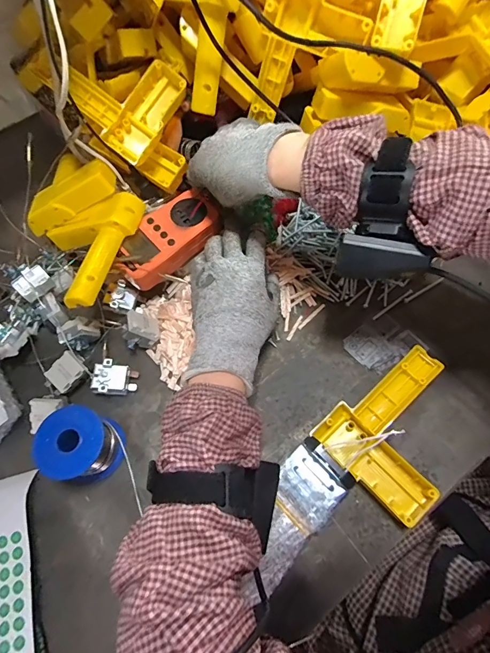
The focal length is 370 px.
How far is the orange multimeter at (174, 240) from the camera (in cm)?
42.6
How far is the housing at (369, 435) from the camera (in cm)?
36.6
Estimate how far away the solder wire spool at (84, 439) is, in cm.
35.7
